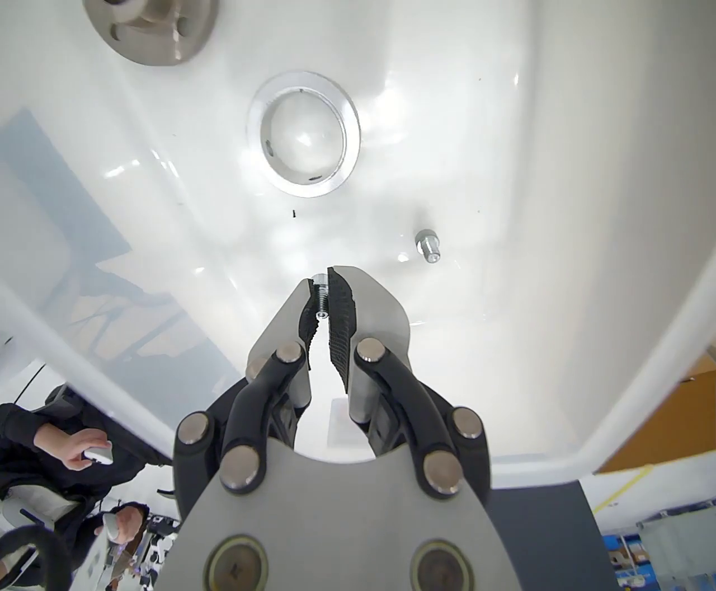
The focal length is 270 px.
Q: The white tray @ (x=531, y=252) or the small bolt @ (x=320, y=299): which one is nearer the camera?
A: the small bolt
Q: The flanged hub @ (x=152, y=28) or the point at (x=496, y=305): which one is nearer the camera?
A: the flanged hub @ (x=152, y=28)
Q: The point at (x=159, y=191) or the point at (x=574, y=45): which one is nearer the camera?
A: the point at (x=574, y=45)
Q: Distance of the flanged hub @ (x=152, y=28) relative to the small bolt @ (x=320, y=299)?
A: 12.2 cm
